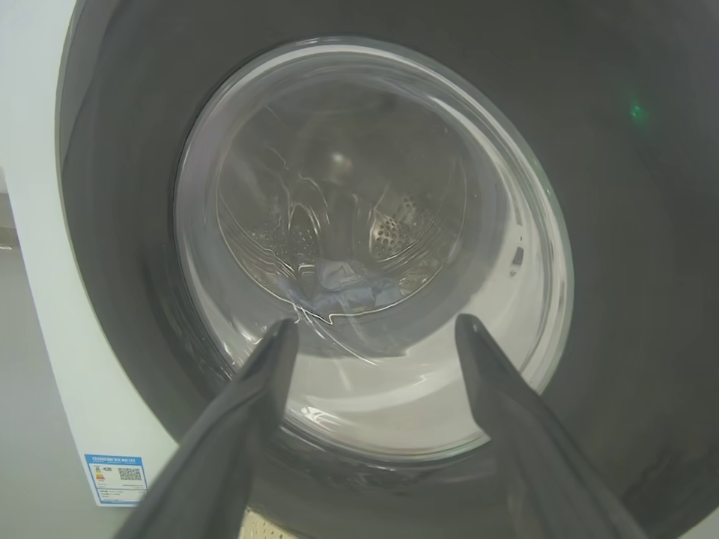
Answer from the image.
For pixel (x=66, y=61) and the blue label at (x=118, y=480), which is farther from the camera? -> the blue label at (x=118, y=480)
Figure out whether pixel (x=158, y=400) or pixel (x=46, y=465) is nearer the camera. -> pixel (x=158, y=400)
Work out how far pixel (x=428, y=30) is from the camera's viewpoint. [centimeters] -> roughly 17.0cm
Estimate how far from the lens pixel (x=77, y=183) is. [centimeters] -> roughly 28.6cm
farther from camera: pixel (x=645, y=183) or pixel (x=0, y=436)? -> pixel (x=0, y=436)
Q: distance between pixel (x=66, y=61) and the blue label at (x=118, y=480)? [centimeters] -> roughly 48.6cm
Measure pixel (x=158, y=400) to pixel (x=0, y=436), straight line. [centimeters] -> roughly 47.1cm
